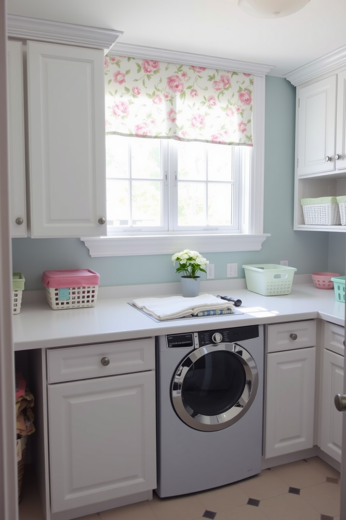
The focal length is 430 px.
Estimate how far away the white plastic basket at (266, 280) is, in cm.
273.0
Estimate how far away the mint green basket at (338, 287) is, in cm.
250.8
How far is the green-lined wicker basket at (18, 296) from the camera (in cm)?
212.7
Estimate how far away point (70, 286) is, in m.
2.27
